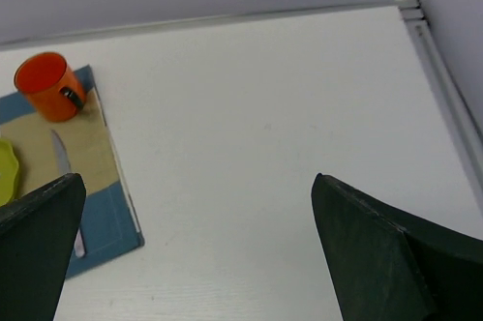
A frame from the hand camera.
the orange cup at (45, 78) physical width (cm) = 8.3
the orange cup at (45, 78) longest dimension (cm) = 11.7
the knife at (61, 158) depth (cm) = 59.8
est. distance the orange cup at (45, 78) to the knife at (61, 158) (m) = 0.136
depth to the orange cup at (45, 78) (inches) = 24.6
